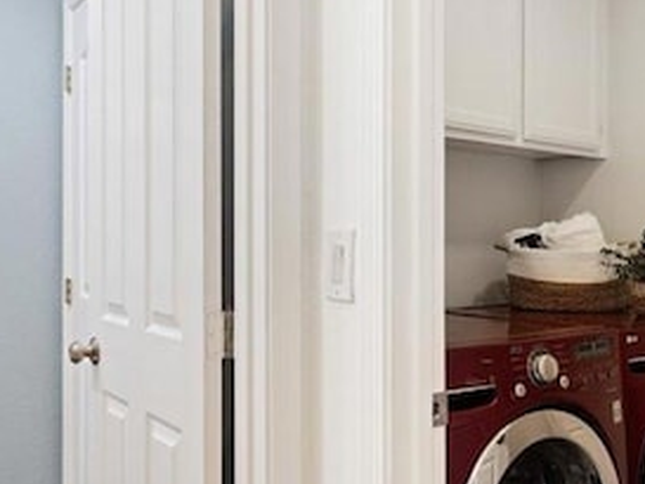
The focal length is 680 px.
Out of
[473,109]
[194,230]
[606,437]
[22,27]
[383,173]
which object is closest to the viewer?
[383,173]

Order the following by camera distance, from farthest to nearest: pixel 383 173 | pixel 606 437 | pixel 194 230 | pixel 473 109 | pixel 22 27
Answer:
pixel 22 27 → pixel 473 109 → pixel 606 437 → pixel 194 230 → pixel 383 173

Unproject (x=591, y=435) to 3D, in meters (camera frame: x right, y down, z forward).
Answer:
(0.63, 0.45, 1.56)

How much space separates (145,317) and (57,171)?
56.2 inches

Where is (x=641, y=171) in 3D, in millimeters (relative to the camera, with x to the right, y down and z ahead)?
(1173, -259, 2419)

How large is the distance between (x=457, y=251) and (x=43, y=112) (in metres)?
1.67

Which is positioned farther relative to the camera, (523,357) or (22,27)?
(22,27)

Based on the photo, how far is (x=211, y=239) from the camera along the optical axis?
1320mm

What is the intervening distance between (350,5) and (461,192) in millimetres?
1333

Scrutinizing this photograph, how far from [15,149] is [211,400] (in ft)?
5.80

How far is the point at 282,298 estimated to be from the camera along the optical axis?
4.14ft

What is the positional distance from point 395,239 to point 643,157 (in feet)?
5.58

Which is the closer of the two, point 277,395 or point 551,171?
point 277,395

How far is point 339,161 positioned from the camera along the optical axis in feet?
3.99

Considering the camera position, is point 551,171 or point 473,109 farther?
point 551,171

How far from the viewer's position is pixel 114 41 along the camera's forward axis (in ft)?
5.71

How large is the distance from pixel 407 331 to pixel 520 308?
1150 mm

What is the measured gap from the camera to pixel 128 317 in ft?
5.40

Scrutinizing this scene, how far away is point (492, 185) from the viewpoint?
8.27ft

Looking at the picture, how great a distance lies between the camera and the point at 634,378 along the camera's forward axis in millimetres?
1737

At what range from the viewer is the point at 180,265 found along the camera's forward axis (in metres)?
1.39

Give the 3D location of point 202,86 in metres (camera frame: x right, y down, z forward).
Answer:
(-0.23, -0.30, 1.32)

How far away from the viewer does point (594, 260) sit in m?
2.05
